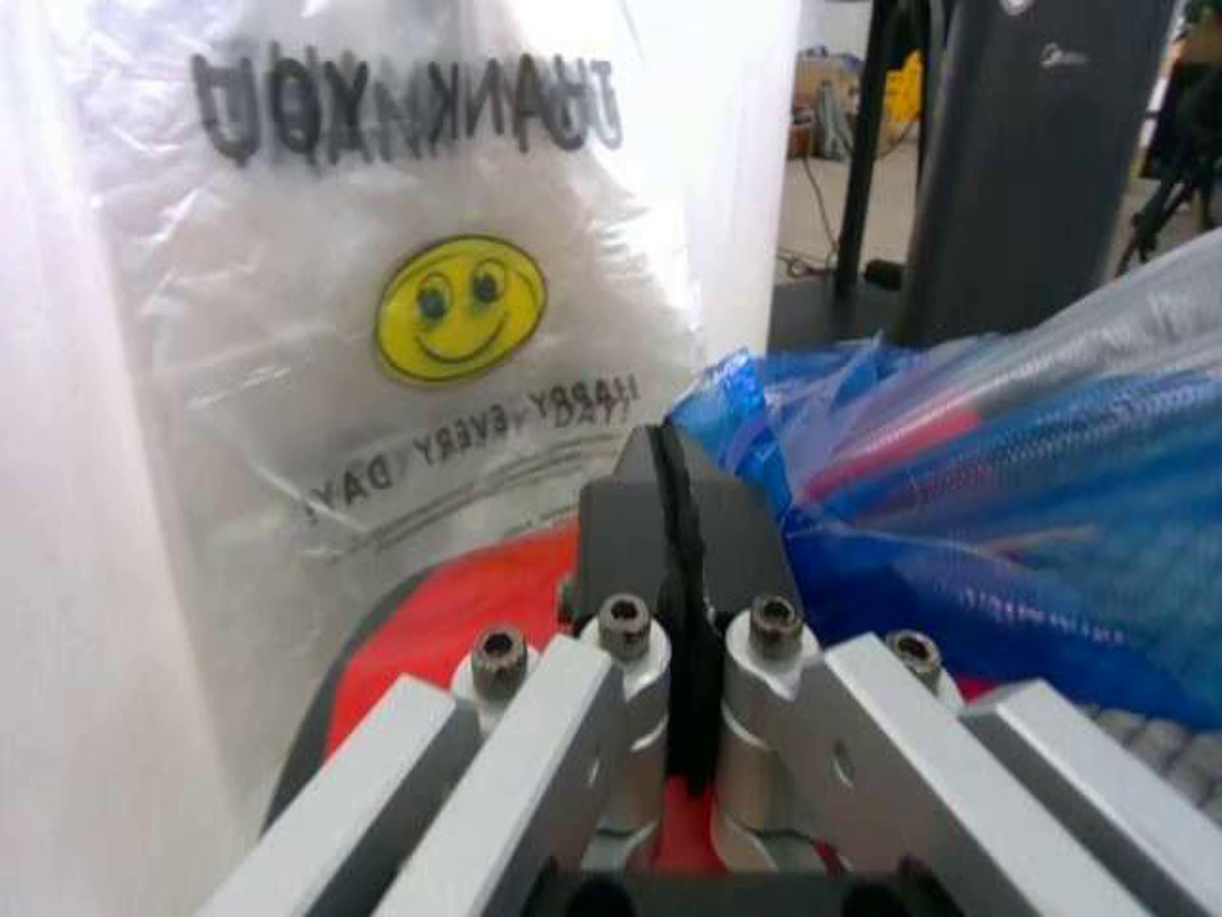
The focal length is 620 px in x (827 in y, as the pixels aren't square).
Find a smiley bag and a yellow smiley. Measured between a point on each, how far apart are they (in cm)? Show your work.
Smiley bag: at (392, 218), depth ≈ 32.9 cm
Yellow smiley: at (464, 304), depth ≈ 36.8 cm
Difference in the image plane ≈ 4.0 cm
Depth difference = 36.8 - 32.9 = 3.9 cm
Total distance = √(difference in the image plane² + depth difference²) = √(4.0² + 3.9²) = 5.6 cm
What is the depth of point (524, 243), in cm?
37.7
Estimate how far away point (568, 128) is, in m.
0.360
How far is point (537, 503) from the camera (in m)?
0.417
